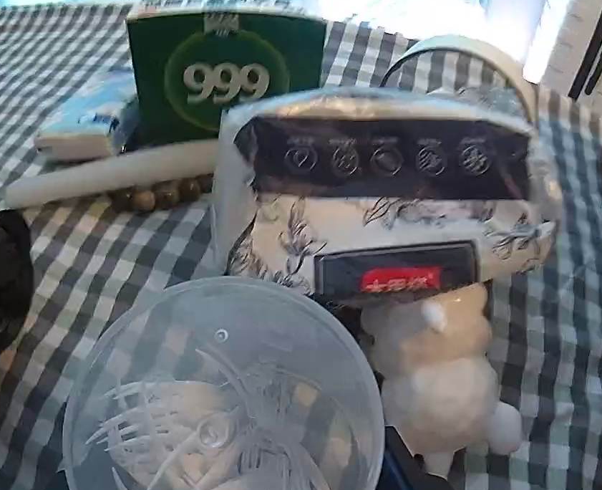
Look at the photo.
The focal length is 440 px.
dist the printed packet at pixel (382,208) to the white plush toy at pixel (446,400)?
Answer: 6.6 centimeters
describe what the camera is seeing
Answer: A checked tablecloth holds a cluttered mix of items, including a green box, printed packets, a white fluffy figure and a clear round tub.
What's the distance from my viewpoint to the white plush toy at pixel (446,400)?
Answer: 13.2 centimeters
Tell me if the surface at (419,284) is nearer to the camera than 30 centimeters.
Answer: Yes
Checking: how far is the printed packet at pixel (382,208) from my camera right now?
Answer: 14.4 centimeters
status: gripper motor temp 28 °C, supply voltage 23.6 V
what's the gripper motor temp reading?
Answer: 28 °C
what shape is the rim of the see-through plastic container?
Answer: round
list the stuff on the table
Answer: green box, printed packets, white stick, beads, fluffy white figure, clear tub, white arc-shaped item
